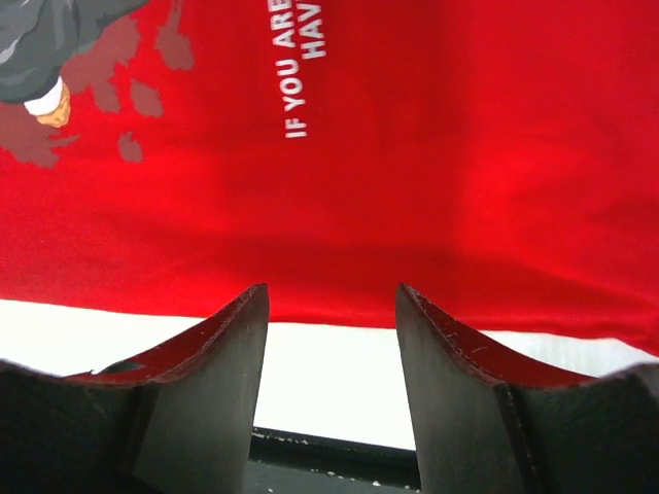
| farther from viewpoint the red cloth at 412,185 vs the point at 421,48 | The red cloth at 412,185. |
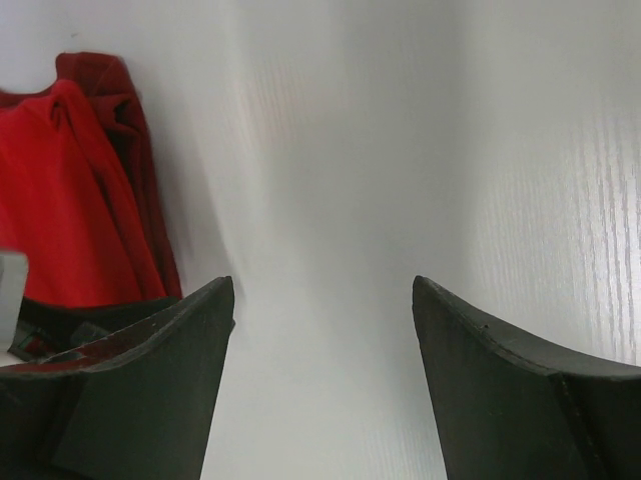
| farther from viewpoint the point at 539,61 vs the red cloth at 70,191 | The red cloth at 70,191. |
